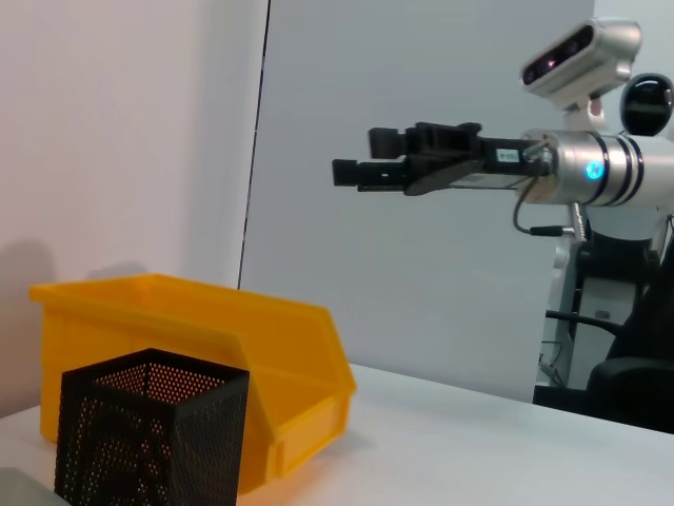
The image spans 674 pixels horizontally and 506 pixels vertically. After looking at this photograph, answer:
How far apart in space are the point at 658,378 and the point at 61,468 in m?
1.198

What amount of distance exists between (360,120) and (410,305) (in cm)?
23.7

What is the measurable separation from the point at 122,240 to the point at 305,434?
12.56 inches

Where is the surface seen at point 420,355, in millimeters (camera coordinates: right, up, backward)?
(113, -124, -797)

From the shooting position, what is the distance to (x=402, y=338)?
0.801 m

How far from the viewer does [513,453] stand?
58.4 cm

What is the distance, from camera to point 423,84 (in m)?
0.769

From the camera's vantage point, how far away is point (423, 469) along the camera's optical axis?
52.5cm

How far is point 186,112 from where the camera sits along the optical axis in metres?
0.716

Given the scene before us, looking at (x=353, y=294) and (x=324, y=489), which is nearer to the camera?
(x=324, y=489)

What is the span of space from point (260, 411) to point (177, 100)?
42.2 centimetres

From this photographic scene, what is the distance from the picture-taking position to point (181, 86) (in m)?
0.701

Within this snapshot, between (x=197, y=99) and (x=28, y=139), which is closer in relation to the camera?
(x=28, y=139)

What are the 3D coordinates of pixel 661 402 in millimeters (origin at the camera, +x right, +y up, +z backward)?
(645, -285, -1259)

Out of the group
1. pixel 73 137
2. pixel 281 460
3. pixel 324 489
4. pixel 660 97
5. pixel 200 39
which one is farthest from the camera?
pixel 660 97

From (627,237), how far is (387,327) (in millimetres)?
1606

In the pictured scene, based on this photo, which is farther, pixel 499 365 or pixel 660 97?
pixel 660 97

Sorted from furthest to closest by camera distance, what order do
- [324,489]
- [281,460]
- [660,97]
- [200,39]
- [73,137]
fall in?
1. [660,97]
2. [200,39]
3. [73,137]
4. [324,489]
5. [281,460]

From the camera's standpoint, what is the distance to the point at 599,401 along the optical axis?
1.232m

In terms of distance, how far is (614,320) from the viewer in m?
2.259

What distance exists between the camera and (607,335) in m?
2.229

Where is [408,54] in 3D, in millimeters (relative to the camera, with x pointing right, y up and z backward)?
(94, 241, -772)

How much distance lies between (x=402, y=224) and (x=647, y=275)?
1.681m
